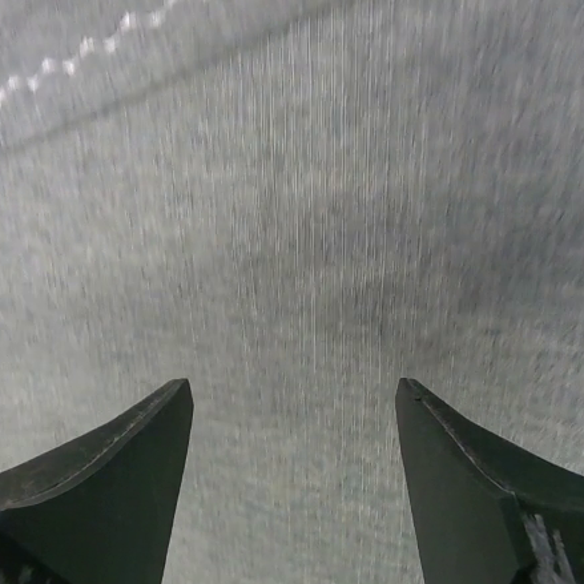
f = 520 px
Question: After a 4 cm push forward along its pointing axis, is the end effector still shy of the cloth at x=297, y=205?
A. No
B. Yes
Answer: B.

